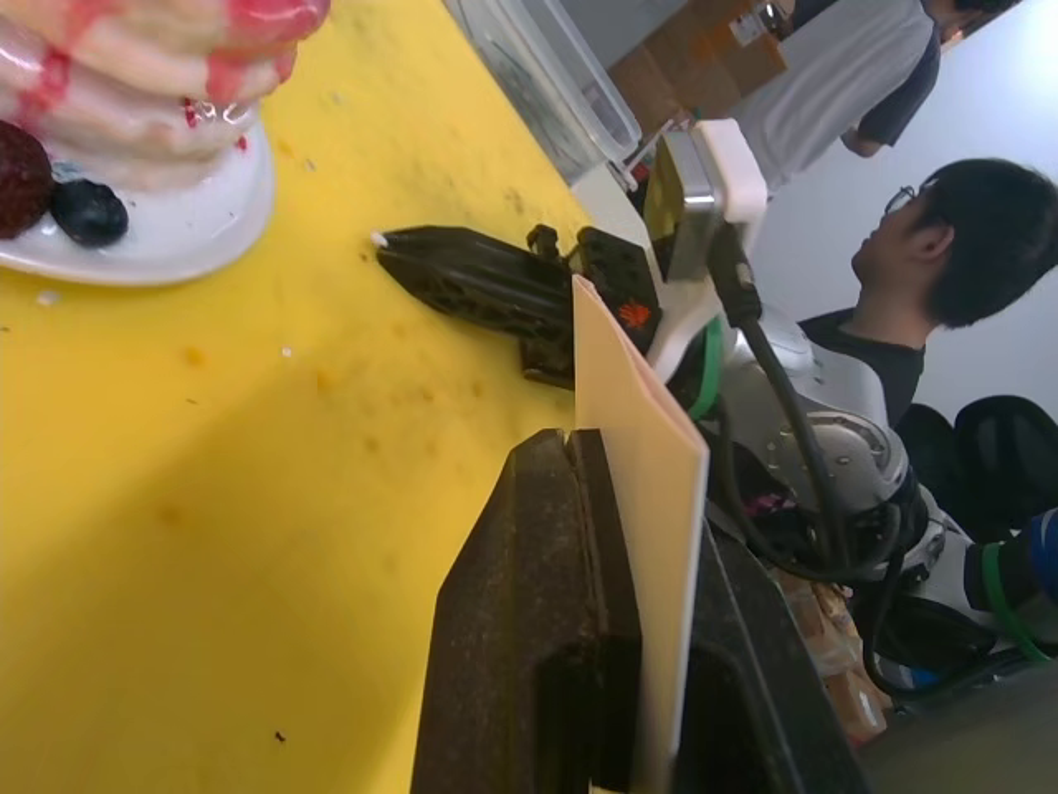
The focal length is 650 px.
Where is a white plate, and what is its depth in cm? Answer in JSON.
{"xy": [189, 232], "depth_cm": 15.5}
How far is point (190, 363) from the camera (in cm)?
15.1
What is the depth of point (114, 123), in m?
0.128
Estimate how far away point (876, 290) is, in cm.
92.6
